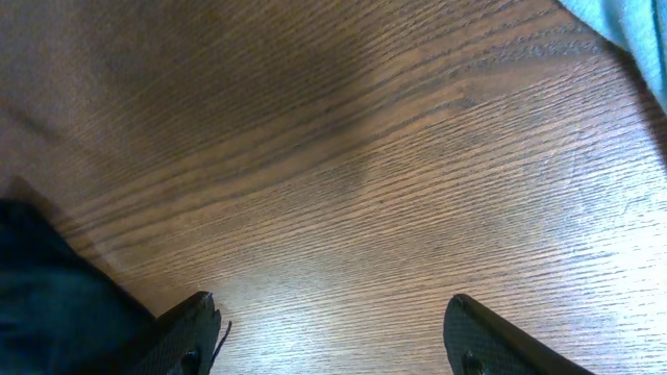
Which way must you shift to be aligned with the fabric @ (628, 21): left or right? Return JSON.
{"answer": "right"}

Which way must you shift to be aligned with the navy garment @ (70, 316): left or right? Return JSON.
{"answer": "left"}

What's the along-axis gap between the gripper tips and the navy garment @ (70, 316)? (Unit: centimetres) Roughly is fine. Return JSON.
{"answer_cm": 9}

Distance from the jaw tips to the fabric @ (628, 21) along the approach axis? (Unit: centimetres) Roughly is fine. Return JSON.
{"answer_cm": 4}

